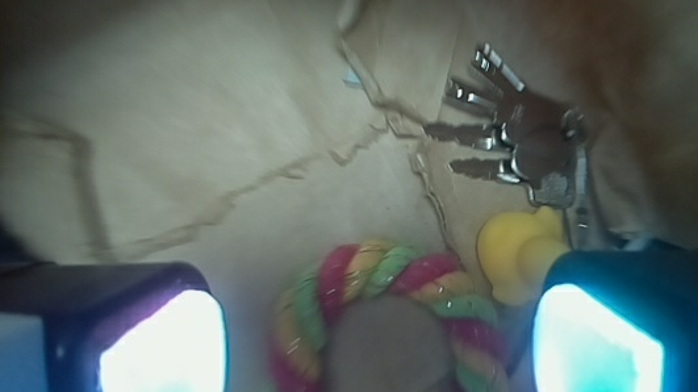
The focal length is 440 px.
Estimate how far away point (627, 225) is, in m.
0.152
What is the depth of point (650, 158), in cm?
14.7
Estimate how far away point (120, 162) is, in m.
0.144
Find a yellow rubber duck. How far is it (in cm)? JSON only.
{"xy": [521, 245], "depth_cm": 14.7}
